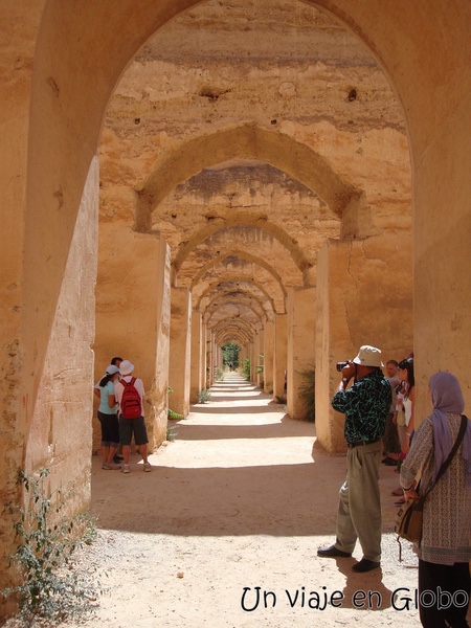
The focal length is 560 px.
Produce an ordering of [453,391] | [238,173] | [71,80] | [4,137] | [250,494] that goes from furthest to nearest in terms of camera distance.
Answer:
[238,173] > [250,494] > [71,80] > [4,137] > [453,391]

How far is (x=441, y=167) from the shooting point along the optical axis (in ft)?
11.8

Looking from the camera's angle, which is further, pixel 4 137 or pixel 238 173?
pixel 238 173

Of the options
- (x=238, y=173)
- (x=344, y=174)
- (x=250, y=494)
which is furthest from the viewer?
(x=238, y=173)

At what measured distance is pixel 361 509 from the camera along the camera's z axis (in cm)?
357

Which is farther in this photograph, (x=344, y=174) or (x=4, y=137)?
(x=344, y=174)

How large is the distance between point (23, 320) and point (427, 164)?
2.82 m

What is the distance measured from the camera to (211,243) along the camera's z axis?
49.0ft

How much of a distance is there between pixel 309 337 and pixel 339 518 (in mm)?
8577

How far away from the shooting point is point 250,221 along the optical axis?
1290 centimetres

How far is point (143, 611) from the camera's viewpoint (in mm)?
3004

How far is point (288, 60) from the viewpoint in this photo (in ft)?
27.8

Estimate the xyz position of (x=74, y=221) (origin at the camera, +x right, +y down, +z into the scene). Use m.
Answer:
(-1.10, -0.63, 3.84)

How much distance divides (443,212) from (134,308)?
17.5 ft

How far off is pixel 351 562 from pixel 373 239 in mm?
5012

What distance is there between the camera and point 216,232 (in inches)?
596

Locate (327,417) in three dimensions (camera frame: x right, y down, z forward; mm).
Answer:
(1300, 1464, 7973)

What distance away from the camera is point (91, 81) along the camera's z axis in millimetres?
3967

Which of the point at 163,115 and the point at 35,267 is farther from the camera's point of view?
the point at 163,115

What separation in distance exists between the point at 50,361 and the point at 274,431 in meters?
7.80

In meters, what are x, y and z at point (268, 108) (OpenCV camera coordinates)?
(0.49, -3.09, 8.43)

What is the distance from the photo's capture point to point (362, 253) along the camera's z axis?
7785mm

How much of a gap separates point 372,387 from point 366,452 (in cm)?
42
